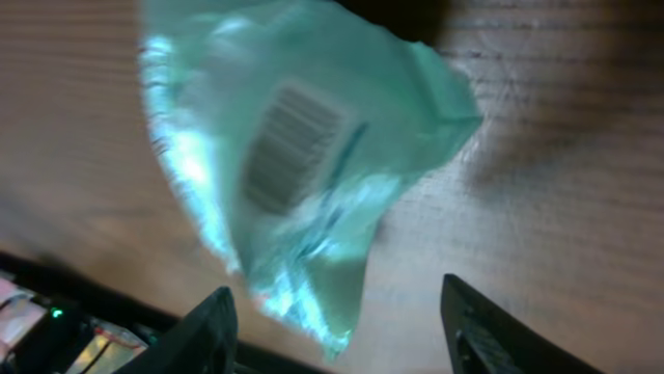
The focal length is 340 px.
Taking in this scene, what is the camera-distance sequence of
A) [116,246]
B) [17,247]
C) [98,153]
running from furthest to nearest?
[17,247], [116,246], [98,153]

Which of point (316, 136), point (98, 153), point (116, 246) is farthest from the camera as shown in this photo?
point (116, 246)

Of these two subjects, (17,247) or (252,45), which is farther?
(17,247)

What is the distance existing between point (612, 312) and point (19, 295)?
61.1 cm

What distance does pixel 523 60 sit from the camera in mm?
70

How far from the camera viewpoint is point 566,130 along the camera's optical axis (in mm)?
77

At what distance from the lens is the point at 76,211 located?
23.2 cm

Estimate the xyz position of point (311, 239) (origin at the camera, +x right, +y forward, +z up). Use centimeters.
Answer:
(-0.4, 8.0, -1.3)

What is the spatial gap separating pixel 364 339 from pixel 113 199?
0.17 metres

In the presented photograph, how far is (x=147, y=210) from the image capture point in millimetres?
189

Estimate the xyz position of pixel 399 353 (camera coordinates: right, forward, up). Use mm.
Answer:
(44, 208, -105)

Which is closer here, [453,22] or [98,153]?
[453,22]

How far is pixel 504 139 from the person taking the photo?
84mm

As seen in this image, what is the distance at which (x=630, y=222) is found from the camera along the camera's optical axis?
88mm

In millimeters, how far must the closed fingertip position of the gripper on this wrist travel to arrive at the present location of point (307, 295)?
9

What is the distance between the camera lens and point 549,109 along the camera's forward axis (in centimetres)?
7.5

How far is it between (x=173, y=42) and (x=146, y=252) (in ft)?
0.72

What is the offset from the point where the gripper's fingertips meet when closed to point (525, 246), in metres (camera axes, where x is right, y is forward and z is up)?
(0.063, 0.012, 0.015)

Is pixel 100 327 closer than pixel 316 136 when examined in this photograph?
No

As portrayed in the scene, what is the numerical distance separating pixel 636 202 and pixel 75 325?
0.52 metres

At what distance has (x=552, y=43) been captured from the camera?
0.216 ft

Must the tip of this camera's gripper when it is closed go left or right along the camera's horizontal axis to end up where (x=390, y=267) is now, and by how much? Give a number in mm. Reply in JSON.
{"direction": "right", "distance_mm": 26}

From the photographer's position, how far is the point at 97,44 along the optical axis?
11.0 centimetres

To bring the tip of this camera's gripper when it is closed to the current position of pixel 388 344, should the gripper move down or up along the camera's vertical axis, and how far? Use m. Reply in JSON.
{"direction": "down", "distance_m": 0.062}

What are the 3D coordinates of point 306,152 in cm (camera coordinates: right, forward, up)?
(-0.4, 6.0, 0.6)

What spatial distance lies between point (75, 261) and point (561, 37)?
42.3cm
